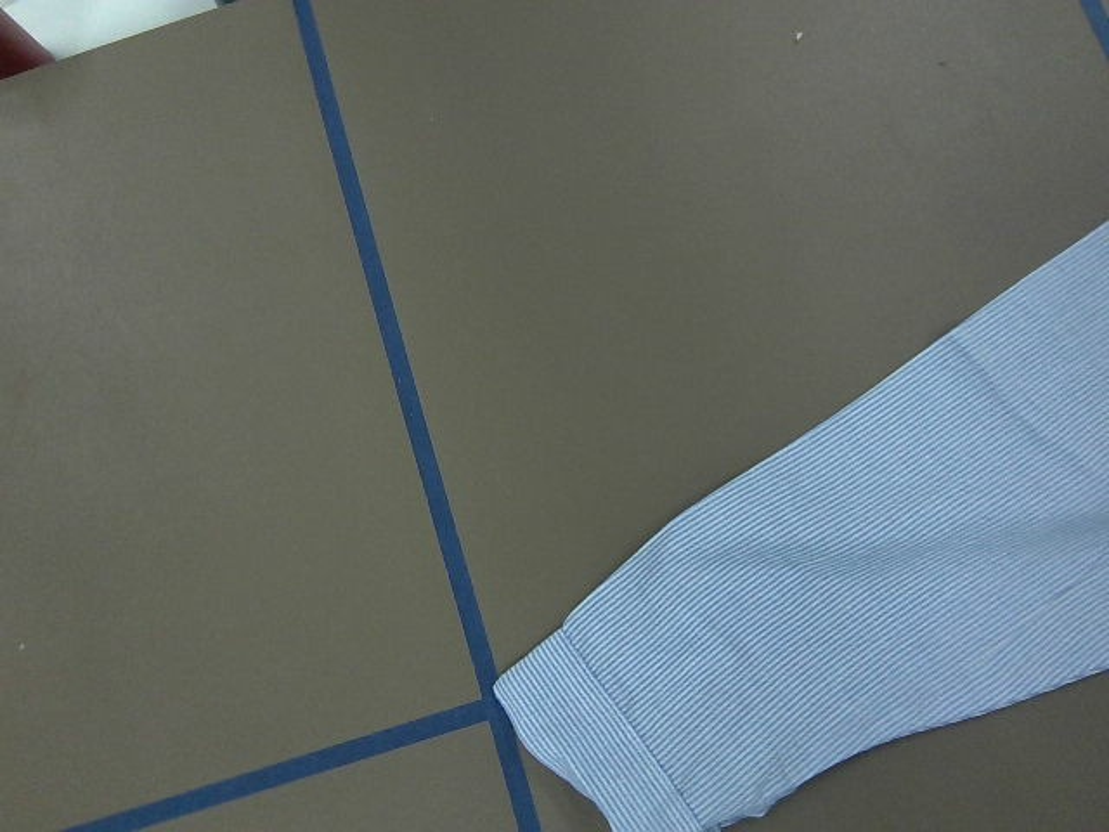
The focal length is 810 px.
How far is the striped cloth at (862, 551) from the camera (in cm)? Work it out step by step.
Physical size ≈ 14.7 cm
Opposite edges: (790, 446), (974, 714)
Size in pixels = sqrt((974 - 790)^2 + (714 - 446)^2) = 325 px
Depth = focal length * physical size / size in pixels = 810 * 14.7 / 325 = 36.6 cm
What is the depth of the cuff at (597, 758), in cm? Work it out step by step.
Physical size ≈ 3.6 cm
Opposite edges: (569, 780), (633, 731)
Size in pixels = sqrt((633 - 569)^2 + (780 - 731)^2) = 81 px
Depth = focal length * physical size / size in pixels = 810 * 3.6 / 81 = 36.0 cm
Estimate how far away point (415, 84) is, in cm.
43.5
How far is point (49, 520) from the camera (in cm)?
40.6
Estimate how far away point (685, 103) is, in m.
0.42
